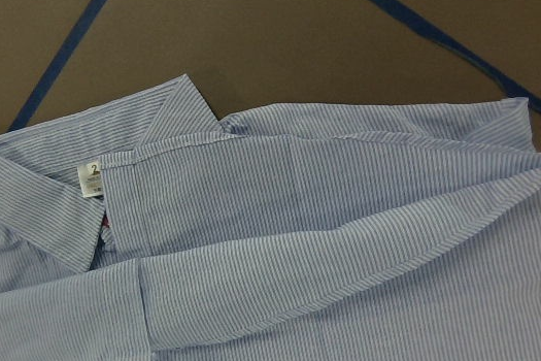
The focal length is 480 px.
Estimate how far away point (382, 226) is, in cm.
27.0
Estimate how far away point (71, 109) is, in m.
0.34
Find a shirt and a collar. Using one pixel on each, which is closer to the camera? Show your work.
Shirt: at (290, 313), depth: about 28.9 cm
Collar: at (42, 208), depth: about 33.9 cm
Comparison: 28.9 < 33.9
Answer: shirt
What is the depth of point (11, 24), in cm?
34.2
